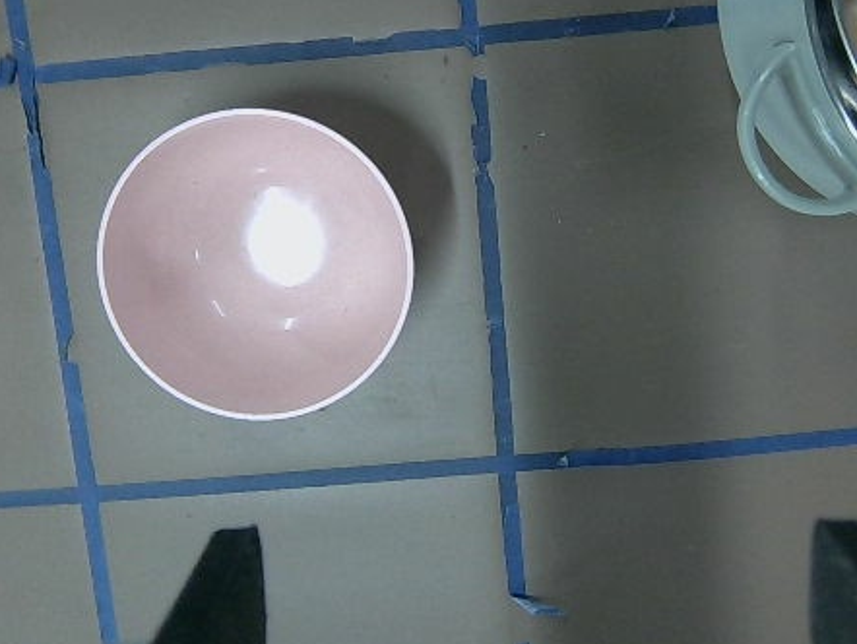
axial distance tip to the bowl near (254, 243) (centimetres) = 32.6
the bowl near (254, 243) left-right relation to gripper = left
